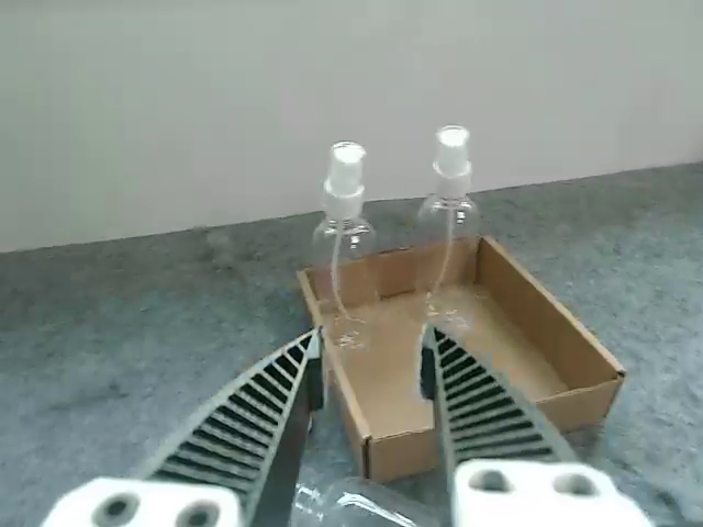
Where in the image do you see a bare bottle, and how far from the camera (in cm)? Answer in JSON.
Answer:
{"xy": [346, 508], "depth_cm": 25.3}

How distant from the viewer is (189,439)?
9.0 centimetres

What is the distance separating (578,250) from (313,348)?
38.0cm

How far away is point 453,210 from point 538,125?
10.12 inches

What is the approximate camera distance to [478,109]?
1.592 feet

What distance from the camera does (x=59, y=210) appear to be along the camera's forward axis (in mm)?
448

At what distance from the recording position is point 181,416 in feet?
0.995

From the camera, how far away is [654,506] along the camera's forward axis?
25.0cm

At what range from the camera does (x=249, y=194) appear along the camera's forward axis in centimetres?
48.1

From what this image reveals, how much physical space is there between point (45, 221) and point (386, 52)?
1.115ft

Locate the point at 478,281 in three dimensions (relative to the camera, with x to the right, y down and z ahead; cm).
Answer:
(10.2, 1.4, 39.9)

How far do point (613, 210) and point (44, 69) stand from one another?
1.702ft

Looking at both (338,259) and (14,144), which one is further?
(14,144)

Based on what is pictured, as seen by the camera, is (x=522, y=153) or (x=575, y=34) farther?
(x=522, y=153)

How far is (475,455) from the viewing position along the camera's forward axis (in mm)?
85

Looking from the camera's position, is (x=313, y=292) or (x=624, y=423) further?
(x=313, y=292)

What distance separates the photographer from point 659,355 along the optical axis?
13.21 inches

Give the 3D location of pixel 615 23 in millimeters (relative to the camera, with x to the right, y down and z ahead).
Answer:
(247, -225, 465)
